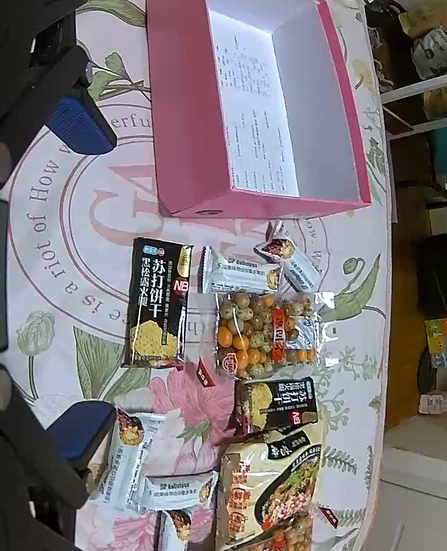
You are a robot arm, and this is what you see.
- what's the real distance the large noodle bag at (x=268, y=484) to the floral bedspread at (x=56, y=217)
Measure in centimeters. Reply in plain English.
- Straight-line distance, the large noodle bag at (x=268, y=484) to the floral bedspread at (x=56, y=217): 35.1 cm.
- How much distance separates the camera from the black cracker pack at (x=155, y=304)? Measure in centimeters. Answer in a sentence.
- Measured from the camera, the black cracker pack at (x=155, y=304) is 34.7 cm away.
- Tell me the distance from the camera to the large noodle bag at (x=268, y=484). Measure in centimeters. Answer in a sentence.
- The large noodle bag at (x=268, y=484) is at a depth of 38.4 cm.
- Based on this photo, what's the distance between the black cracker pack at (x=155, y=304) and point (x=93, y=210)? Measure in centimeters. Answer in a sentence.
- The vector from the black cracker pack at (x=155, y=304) to point (x=93, y=210) has a length of 10.1 cm.
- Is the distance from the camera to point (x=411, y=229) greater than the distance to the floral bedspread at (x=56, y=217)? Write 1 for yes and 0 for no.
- 1
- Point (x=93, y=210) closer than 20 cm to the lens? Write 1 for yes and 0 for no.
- 0
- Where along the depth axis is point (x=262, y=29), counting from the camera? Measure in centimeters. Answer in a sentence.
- Point (x=262, y=29) appears at a camera distance of 47.2 cm.
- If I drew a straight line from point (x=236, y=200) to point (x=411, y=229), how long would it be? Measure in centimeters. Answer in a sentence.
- The segment joining point (x=236, y=200) and point (x=411, y=229) has a length of 153.6 cm.
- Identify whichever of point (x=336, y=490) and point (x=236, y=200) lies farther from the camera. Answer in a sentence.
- Of point (x=336, y=490) and point (x=236, y=200), the one sitting further away is point (x=336, y=490).
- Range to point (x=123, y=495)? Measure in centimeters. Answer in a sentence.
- Point (x=123, y=495) is at a depth of 29.4 cm.
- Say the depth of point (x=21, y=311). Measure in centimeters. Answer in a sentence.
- The distance between the camera and point (x=21, y=311) comes out to 29.0 cm.
